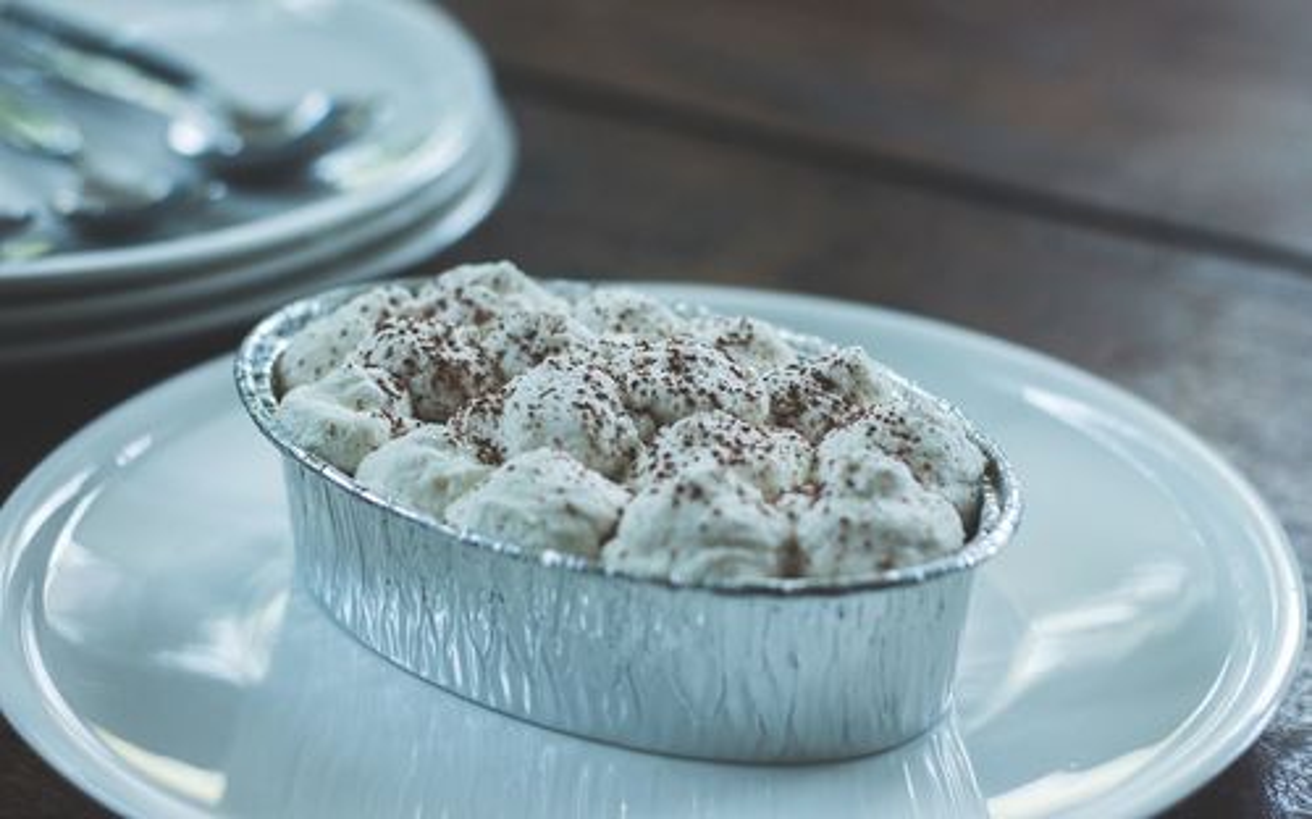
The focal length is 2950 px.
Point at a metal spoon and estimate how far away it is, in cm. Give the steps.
Position in the image: (266, 135)
Opposite edges: (169, 145), (371, 116)
Apparent size = √((371 - 169)² + (145 - 116)²) = 204 px
Actual size ≈ 5.1 cm
Depth = focal length × actual size / apparent size = 2950 × 5.1 / 204 = 73.7 cm
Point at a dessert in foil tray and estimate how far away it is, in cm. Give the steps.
Position in the image: (628, 431)
Opposite edges: (276, 368), (980, 494)
Apparent size = √((980 - 276)² + (494 - 368)²) = 715 px
Actual size ≈ 13.0 cm
Depth = focal length × actual size / apparent size = 2950 × 13.0 / 715 = 53.6 cm
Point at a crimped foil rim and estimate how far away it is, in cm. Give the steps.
Position in the image: (305, 311)
Opposite edges: (242, 389), (990, 555)
Apparent size = √((990 - 242)² + (555 - 389)²) = 766 px
Actual size ≈ 14.5 cm
Depth = focal length × actual size / apparent size = 2950 × 14.5 / 766 = 55.8 cm
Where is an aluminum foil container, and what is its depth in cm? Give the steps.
Position in the image: (631, 623)
Opposite edges: (295, 534), (951, 691)
Apparent size = √((951 - 295)² + (691 - 534)²) = 675 px
Actual size ≈ 11.7 cm
Depth = focal length × actual size / apparent size = 2950 × 11.7 / 675 = 51.1 cm
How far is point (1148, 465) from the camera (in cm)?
60.8
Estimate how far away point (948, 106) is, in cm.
84.7
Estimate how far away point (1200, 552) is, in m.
0.577
